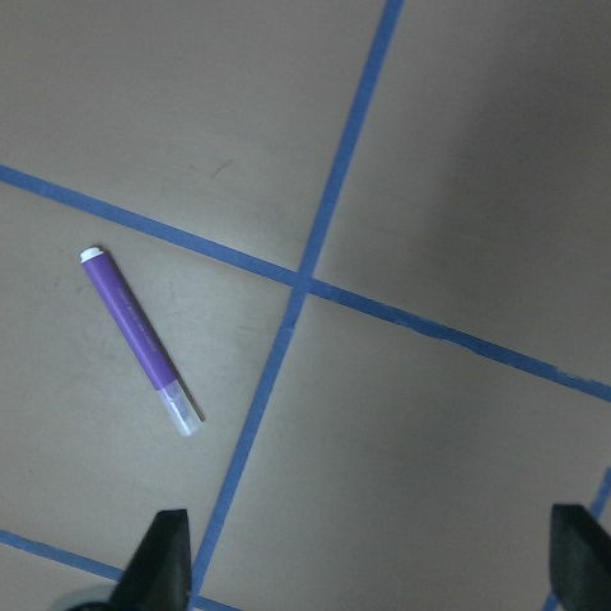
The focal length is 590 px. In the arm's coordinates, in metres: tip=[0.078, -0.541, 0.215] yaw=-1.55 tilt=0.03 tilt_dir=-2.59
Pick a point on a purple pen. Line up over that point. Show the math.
Purple pen: at (103, 273)
Spot straight below the gripper: (337, 347)
Error right in the picture ≈ -0.145 m
Error up in the picture ≈ 0.053 m
Picture right, in the arm's axes = (cos(yaw), sin(yaw)) = (cos(-1.55), sin(-1.55)) = (0.021, -1.000)
Picture up, in the arm's axes = (-sin(yaw), cos(yaw)) = (1.000, 0.021)
Move = error right * picture right + error up * picture up = -0.145 * (0.021, -1.000) + 0.053 * (1.000, 0.021) = (0.050, 0.146) m
Target = tip + move = (0.078, -0.541) + (0.050, 0.146) = (0.128, -0.395) m
Length of the move = sqrt(0.050^2 + 0.146^2) = 0.154 m
Lined up before the move (within 0.02 m)? 0.154 >= 0.02, so no
